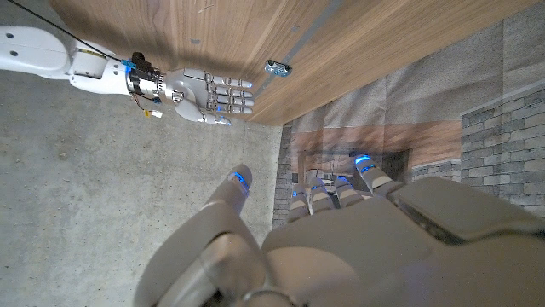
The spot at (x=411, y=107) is 9.1 cm above the table.
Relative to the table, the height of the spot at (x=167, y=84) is 10.9 cm.
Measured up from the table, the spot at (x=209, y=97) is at 10.6 cm.
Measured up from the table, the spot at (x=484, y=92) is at 10.1 cm.
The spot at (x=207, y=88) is 9.0 cm above the table.
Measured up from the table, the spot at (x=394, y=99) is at 5.7 cm.
